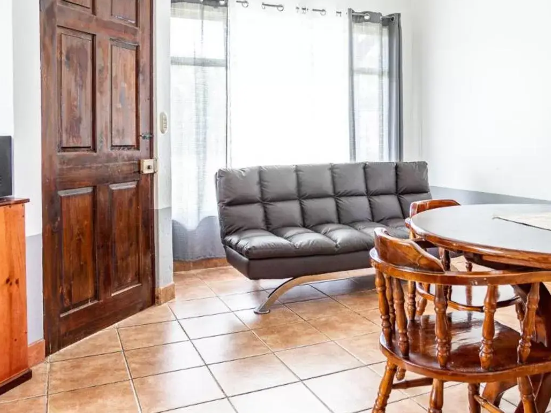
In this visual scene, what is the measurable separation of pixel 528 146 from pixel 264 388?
2.77 metres

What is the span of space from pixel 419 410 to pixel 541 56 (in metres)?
2.83

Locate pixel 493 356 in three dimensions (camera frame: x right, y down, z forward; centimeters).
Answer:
(64, 43, 150)

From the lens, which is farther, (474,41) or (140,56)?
(474,41)

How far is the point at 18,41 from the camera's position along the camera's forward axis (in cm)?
241

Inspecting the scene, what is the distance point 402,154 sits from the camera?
4.96 meters

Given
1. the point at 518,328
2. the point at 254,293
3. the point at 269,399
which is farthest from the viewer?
the point at 254,293

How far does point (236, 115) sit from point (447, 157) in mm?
1990

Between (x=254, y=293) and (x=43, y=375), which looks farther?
(x=254, y=293)

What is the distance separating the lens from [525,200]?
3823mm

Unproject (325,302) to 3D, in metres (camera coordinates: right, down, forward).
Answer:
(0.35, 0.64, 3.56)

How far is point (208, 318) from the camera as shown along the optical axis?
328 centimetres

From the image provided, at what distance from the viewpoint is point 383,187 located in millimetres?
4232

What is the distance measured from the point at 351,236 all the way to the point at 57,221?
1.81 metres

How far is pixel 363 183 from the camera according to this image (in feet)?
13.8

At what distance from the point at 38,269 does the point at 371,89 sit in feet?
10.8

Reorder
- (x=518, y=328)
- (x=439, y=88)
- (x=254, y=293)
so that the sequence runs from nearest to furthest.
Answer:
(x=518, y=328) → (x=254, y=293) → (x=439, y=88)

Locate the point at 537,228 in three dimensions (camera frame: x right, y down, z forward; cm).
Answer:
(94, 7, 178)

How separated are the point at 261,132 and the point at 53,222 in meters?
2.11

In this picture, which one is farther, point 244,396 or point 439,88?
point 439,88

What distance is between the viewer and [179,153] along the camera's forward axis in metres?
4.15

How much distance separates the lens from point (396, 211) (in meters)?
4.16

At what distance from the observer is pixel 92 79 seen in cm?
289
